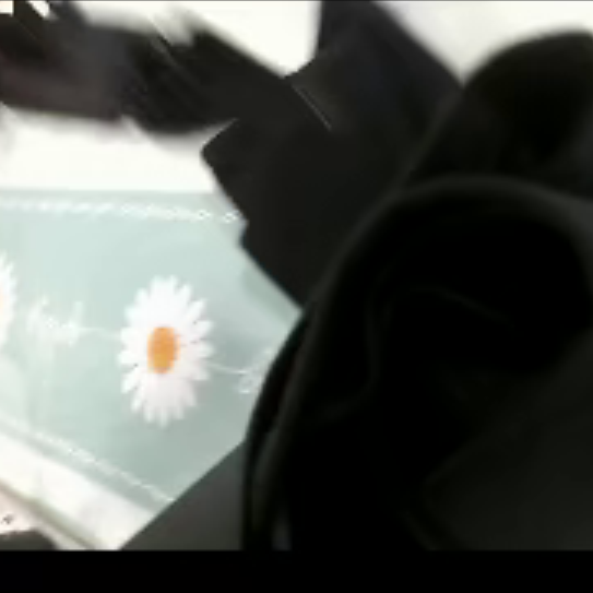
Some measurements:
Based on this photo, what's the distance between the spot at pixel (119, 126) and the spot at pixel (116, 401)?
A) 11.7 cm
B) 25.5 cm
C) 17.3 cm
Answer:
B
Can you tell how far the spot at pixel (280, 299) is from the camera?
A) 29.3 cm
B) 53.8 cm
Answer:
B
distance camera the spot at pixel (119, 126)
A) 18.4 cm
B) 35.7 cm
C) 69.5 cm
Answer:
C
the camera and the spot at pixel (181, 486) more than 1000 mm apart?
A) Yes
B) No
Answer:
B
